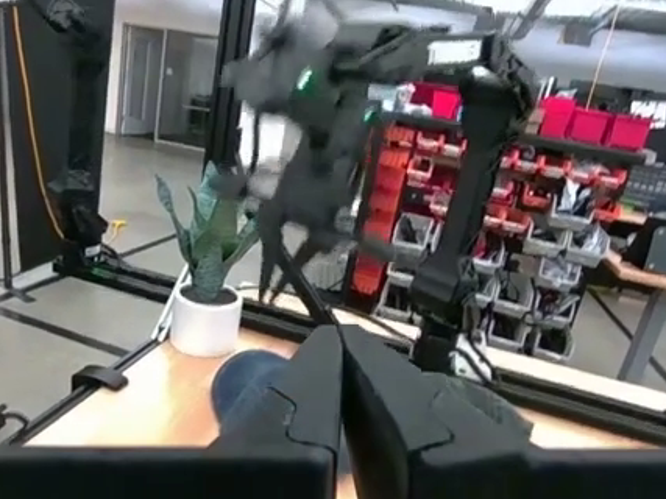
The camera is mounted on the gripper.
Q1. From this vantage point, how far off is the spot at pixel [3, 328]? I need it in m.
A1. 2.16

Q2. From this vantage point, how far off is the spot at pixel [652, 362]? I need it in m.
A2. 3.30

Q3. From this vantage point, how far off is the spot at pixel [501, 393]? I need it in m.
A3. 0.71

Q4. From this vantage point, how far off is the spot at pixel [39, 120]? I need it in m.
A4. 2.51

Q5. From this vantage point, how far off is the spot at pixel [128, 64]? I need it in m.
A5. 4.80

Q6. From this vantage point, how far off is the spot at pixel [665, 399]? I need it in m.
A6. 0.79

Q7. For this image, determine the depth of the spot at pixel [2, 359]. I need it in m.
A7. 1.92

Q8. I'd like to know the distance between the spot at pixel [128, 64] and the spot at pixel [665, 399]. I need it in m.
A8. 5.14

